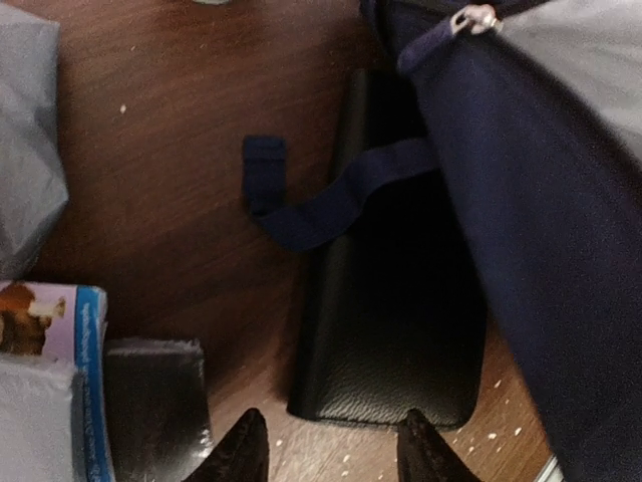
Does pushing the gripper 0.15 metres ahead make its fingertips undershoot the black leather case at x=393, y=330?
No
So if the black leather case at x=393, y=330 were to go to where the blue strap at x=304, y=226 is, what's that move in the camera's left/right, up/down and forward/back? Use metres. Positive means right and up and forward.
[-0.045, 0.052, 0.006]
